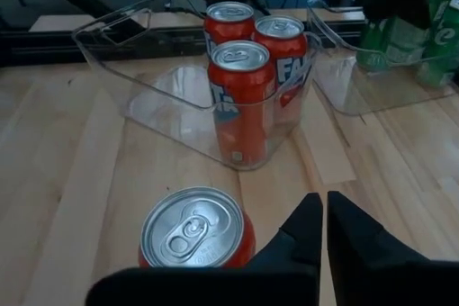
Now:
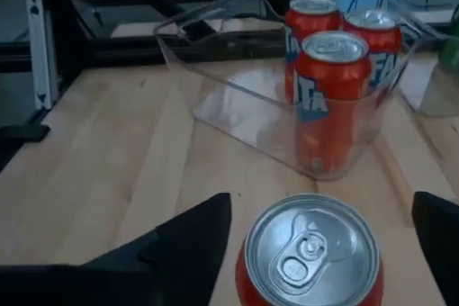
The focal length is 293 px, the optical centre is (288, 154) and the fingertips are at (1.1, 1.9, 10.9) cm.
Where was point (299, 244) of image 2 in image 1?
[184, 226]
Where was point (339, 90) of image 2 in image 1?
[246, 94]
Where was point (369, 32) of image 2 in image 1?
[275, 40]
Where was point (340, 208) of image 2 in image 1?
[221, 196]
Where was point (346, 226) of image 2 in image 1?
[224, 210]
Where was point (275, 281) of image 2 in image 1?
[164, 255]
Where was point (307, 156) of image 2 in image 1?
[227, 150]
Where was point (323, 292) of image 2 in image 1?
[200, 258]
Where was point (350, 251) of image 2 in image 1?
[224, 228]
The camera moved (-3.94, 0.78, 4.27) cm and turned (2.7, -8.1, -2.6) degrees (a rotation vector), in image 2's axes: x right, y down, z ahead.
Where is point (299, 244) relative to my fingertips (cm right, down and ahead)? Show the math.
Same point in image 1: (184, 226)
Lens distortion: small
Corrected for the turn = (184, 226) rotated by (-2.7, 8.1, 2.6) degrees = (224, 234)
Shift in x = 224 - 299 = -75 px
Pixels from centre = 224 - 288 = -64 px
Depth = (focal length * move right - pixels from centre * move ahead) / shift = (293 * (-3.94) - (-64) * 4.27) / (-75) = (-1154.42 - (-273.28)) / (-75) = -881.14 / (-75) = 11.7 cm
Right of the camera = (x - centre x) * depth / focal length = (299 - 288) * 11.7 / 293 = 0.4 cm
Down from the camera = (y - centre y) * depth / focal length = (244 - 154) * 11.7 / 293 = 3.6 cm
From the fingertips = (right, down, depth) - fingertips = (0.4, 3.6, 11.7) - (1.1, 1.9, 10.9) = (-0.7, 1.7, 0.8) cm
Is that point where the fingertips would close? no
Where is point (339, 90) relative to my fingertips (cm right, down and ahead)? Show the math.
Same point in image 1: (246, 94)
Lens distortion: small
Corrected for the turn = (246, 94) rotated by (-2.7, 8.1, 2.6) degrees = (290, 108)
Shift in x = 290 - 339 = -49 px
Pixels from centre = 290 - 288 = 2 px
Depth = (focal length * move right - pixels from centre * move ahead) / shift = (293 * (-3.94) - 2 * 4.27) / (-49) = (-1154.42 - 8.54) / (-49) = -1162.96 / (-49) = 23.7 cm
Right of the camera = (x - centre x) * depth / focal length = (339 - 288) * 23.7 / 293 = 4.1 cm
Down from the camera = (y - centre y) * depth / focal length = (90 - 154) * 23.7 / 293 = -5.2 cm
From the fingertips = (right, down, depth) - fingertips = (4.1, -5.2, 23.7) - (1.1, 1.9, 10.9) = (3.0, -7.1, 12.8) cm
Is that point where the fingertips would close? no
